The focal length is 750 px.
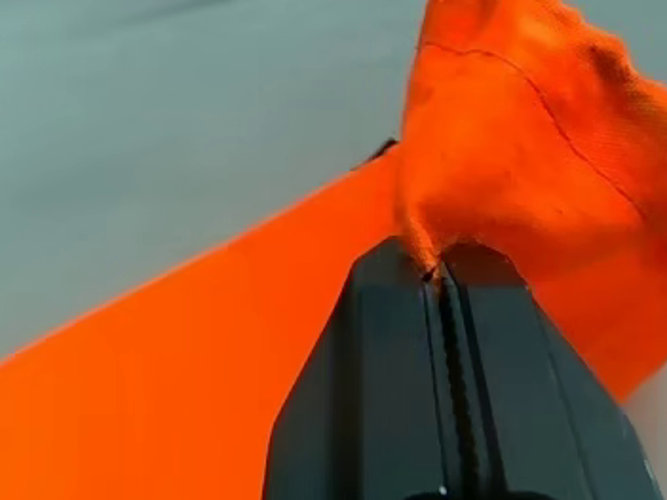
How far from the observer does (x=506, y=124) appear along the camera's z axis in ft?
0.346

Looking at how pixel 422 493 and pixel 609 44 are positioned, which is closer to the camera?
pixel 422 493

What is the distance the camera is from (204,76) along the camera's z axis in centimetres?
24.1

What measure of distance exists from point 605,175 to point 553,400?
0.190 ft

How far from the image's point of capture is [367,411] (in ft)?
0.211

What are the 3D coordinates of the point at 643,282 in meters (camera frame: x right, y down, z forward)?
(0.050, 0.005, 0.121)

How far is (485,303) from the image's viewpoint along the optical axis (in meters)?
0.073

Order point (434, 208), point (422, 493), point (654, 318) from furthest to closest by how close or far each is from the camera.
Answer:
point (654, 318) → point (434, 208) → point (422, 493)

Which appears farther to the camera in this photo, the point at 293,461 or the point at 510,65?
the point at 510,65

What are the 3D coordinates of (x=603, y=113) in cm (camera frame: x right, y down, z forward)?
(4.1, -2.1, 11.3)

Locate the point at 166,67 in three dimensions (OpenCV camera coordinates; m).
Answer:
(-0.055, -0.061, 0.247)

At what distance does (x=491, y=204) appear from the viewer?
0.099 metres

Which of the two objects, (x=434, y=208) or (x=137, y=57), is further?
(x=137, y=57)

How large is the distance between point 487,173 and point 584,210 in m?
0.020

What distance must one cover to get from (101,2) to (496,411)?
25.7 centimetres

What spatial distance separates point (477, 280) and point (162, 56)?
0.201m

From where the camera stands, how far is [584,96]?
11.2 cm

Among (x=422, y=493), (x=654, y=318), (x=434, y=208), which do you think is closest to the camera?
(x=422, y=493)

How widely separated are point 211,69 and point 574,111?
155mm

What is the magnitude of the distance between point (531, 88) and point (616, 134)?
0.016m

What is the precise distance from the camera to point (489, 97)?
0.106m

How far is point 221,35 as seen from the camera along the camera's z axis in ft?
0.824

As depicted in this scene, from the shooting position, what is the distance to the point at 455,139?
10.0 cm
